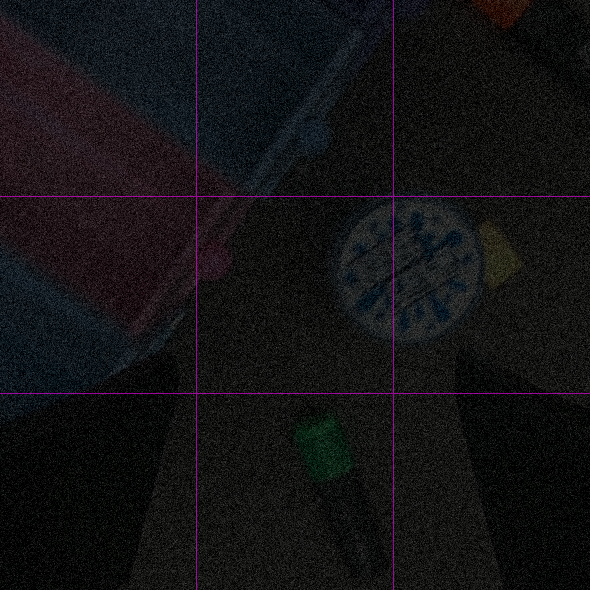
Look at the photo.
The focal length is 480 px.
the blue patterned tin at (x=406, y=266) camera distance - 19.5 centimetres
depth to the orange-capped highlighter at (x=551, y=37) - 23.5 centimetres
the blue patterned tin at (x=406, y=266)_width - 6.2 centimetres
